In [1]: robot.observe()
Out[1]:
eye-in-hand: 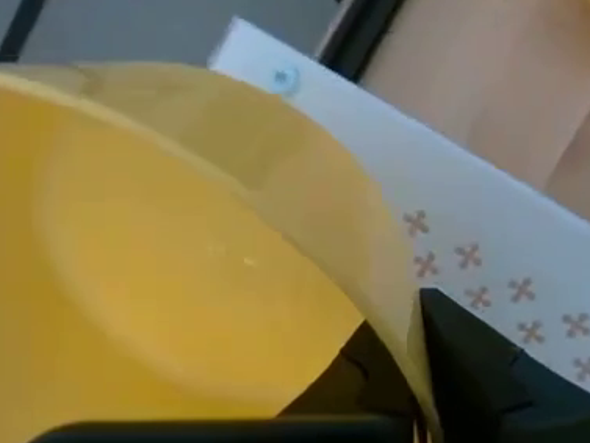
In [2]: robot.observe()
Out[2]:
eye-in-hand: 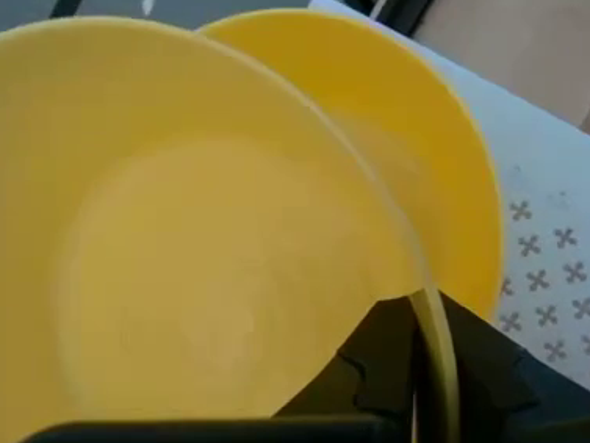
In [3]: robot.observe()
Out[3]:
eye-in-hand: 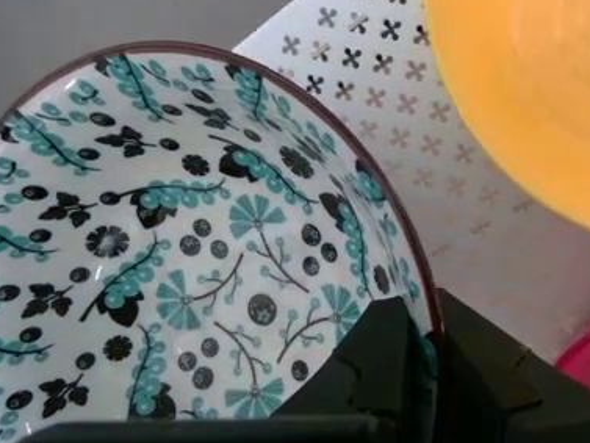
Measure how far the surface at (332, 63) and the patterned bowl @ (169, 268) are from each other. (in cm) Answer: 8.6 cm
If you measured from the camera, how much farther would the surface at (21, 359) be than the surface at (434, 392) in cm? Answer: 6.5 cm
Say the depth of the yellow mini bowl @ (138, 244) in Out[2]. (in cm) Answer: 13.4 cm
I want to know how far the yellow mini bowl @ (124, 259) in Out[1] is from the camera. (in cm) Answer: 13.8 cm
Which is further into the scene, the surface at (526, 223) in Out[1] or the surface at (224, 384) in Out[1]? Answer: the surface at (224, 384) in Out[1]
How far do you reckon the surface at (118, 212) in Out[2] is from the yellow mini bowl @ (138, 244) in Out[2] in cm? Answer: 1.0 cm
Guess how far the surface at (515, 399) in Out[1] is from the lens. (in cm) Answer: 5.8 cm
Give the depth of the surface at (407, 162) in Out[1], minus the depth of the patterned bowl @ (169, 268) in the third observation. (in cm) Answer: -2.2 cm
